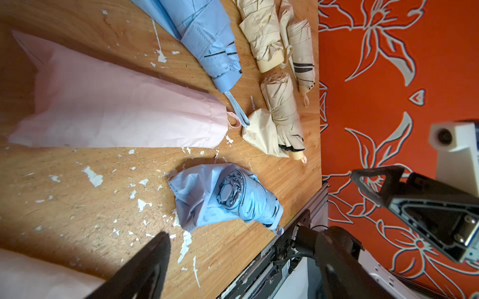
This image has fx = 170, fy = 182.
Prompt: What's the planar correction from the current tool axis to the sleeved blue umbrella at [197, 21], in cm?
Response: left: 5.1 centimetres; up: 11.9 centimetres

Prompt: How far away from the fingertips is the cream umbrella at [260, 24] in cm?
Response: 29.9 centimetres

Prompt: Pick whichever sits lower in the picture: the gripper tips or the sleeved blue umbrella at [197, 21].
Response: the gripper tips

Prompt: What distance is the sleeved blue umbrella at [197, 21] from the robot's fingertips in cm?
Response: 20.9 centimetres

